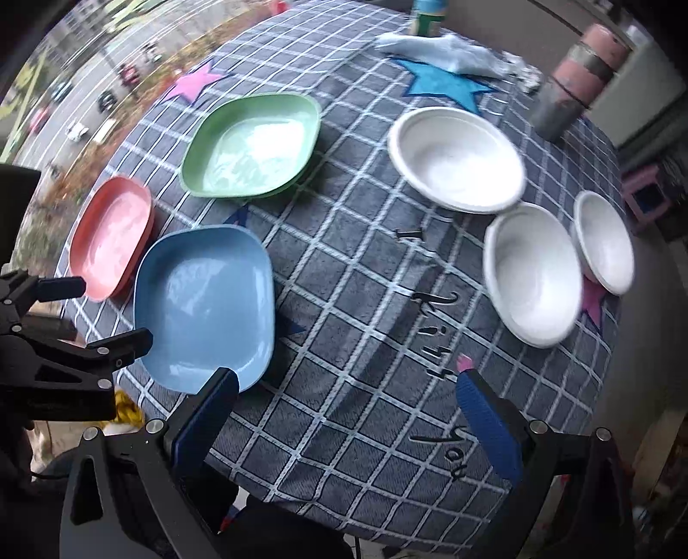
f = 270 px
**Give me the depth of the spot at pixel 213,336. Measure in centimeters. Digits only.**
25.4

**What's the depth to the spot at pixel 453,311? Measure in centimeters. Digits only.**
27.1

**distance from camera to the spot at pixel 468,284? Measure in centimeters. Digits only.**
27.4

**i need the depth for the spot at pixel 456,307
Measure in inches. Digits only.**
10.7

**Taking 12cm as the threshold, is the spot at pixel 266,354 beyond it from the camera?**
yep

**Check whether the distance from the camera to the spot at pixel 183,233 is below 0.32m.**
yep

